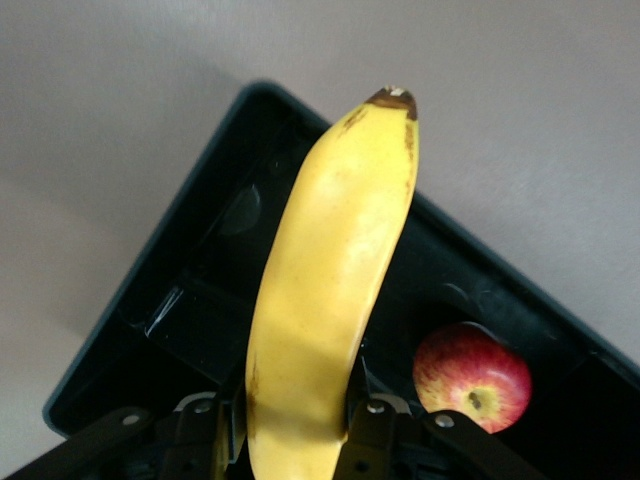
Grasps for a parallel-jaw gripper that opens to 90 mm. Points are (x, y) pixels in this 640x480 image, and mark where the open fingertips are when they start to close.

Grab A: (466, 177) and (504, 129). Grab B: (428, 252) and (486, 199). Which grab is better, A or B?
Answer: B

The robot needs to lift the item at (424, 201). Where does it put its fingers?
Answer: [[426, 231], [457, 194]]

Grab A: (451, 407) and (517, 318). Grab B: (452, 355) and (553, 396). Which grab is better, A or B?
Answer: A

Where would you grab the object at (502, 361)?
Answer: [[404, 381], [526, 356]]

